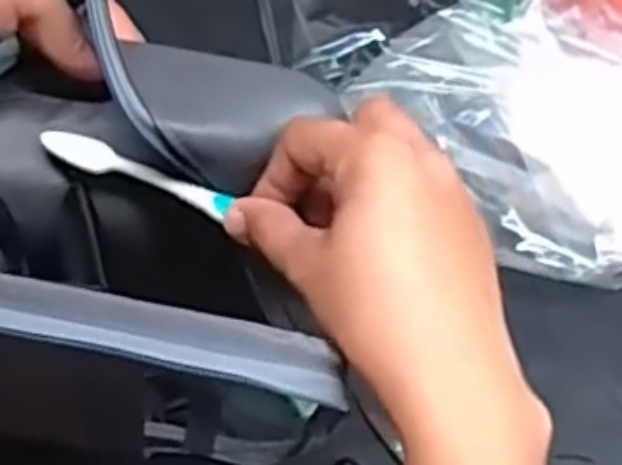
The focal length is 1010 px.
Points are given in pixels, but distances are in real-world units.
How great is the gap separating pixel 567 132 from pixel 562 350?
0.464 feet

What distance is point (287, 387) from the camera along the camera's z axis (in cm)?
31.8

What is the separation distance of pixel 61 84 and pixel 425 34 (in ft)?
1.018

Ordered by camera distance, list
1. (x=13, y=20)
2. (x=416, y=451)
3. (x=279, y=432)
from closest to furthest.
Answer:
(x=416, y=451), (x=13, y=20), (x=279, y=432)

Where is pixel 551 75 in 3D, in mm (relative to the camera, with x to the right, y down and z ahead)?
(147, -96, 655)

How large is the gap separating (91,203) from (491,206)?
11.25 inches

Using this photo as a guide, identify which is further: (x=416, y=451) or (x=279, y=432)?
(x=279, y=432)

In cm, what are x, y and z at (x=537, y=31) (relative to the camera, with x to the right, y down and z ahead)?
(14.1, -12.5, 66.9)

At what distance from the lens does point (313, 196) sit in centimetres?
38.1

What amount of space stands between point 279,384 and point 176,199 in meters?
0.108

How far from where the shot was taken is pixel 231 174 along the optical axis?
0.389m

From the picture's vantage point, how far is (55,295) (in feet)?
1.035

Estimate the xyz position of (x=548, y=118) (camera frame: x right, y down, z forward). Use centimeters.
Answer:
(14.2, -6.8, 64.1)

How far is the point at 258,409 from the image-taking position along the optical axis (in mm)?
507

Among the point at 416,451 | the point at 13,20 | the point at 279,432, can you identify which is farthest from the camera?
the point at 279,432

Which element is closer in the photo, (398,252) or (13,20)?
(398,252)

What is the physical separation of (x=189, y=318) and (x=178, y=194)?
3.49 inches

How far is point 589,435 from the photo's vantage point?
0.552 meters

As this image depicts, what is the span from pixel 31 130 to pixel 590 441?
0.334 metres

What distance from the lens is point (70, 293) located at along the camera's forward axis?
316mm

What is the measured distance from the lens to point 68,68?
40.2 cm

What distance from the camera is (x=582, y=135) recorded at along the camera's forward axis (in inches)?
25.13
